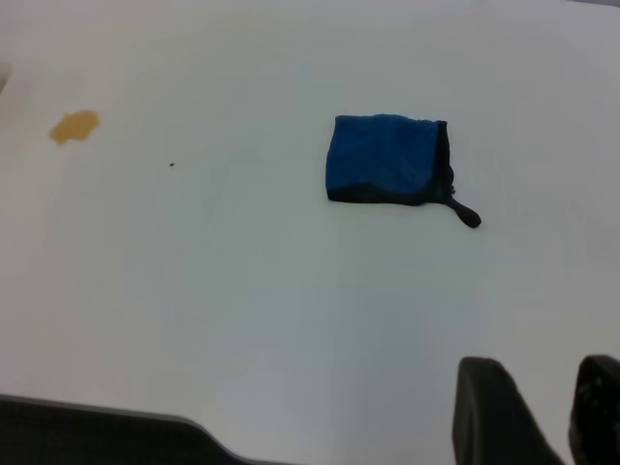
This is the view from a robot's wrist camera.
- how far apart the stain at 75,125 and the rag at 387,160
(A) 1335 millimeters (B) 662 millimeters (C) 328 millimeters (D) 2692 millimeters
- C
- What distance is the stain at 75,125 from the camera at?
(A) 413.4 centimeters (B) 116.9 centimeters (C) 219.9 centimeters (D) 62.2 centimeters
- D
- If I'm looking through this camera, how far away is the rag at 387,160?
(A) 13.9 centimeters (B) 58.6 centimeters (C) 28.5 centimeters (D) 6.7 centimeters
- B
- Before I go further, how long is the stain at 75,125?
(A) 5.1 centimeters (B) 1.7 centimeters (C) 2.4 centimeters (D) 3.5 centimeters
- A
